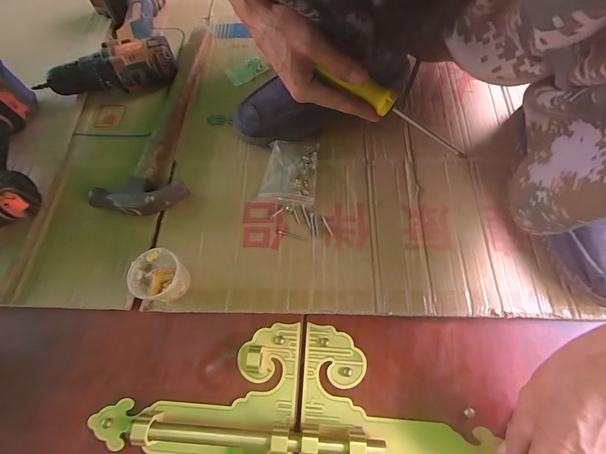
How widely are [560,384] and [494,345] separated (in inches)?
3.52

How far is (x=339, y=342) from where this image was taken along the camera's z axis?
32.5 centimetres

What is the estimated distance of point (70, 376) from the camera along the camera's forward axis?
319 mm

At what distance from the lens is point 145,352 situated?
324 mm

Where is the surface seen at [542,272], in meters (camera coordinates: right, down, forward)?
(0.259, 0.050, 0.343)

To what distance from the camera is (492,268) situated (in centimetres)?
34.5

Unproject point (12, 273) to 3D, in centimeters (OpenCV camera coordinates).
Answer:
(-31.5, 5.0, 34.2)

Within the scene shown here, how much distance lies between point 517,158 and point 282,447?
418 millimetres

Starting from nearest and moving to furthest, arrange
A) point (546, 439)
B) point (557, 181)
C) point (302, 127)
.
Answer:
1. point (546, 439)
2. point (557, 181)
3. point (302, 127)

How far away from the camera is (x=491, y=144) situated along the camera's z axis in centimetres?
41.3

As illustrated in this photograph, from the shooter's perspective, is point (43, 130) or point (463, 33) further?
point (43, 130)

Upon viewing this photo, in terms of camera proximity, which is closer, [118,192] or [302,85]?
[302,85]

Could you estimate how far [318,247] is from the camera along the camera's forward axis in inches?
14.41

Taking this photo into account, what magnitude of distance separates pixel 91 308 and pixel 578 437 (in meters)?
0.435

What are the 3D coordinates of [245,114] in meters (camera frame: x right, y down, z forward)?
(-0.075, -0.148, 0.415)

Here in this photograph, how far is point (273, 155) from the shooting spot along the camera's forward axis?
41.0cm

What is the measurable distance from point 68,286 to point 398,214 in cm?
37.9

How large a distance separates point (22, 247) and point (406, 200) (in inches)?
17.76

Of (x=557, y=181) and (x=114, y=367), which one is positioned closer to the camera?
(x=557, y=181)

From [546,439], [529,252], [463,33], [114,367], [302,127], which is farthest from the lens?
[302,127]

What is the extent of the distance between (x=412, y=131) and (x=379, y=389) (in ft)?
1.045

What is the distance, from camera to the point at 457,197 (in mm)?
384

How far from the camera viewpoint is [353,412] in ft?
0.982
